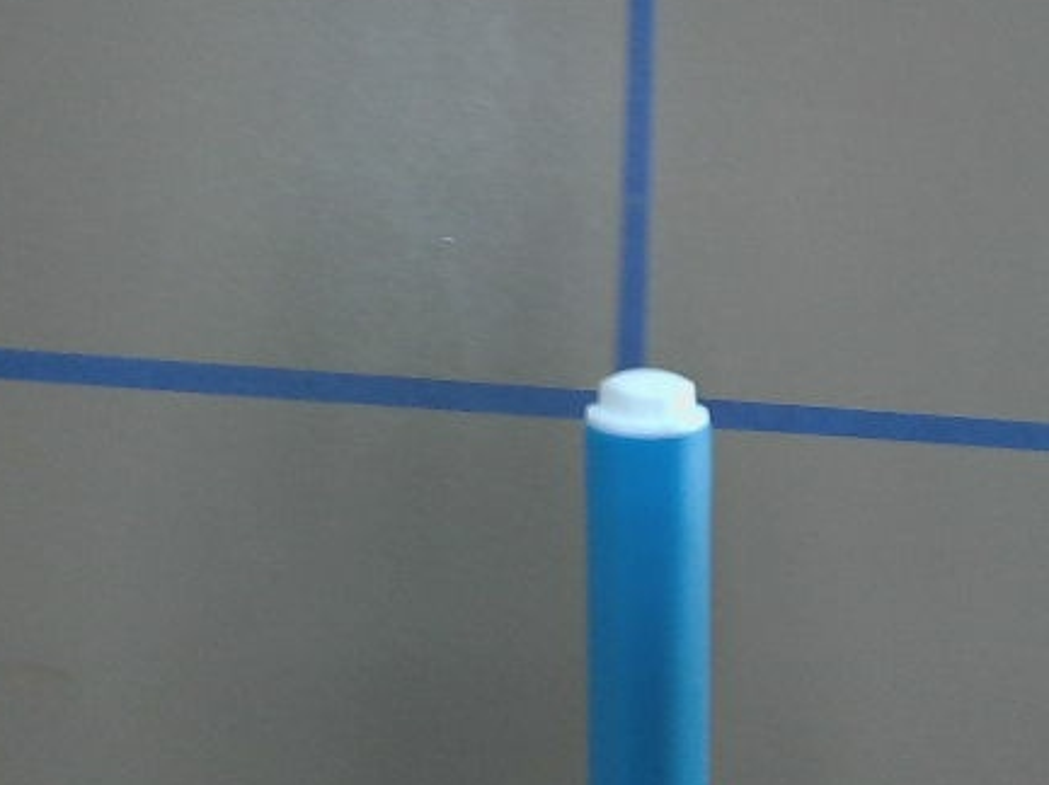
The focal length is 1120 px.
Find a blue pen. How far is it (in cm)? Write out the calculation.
Position in the image: (648, 425)
Edge pixels: (589, 621), (708, 621)
Span in pixels = 708 - 589 = 119 px
Physical span ≈ 1.9 cm
Depth = focal length * physical span / span in pixels = 1120 * 1.9 / 119 = 17.9 cm
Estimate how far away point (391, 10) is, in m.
0.42
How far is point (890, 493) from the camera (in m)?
0.37
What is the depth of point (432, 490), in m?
0.35
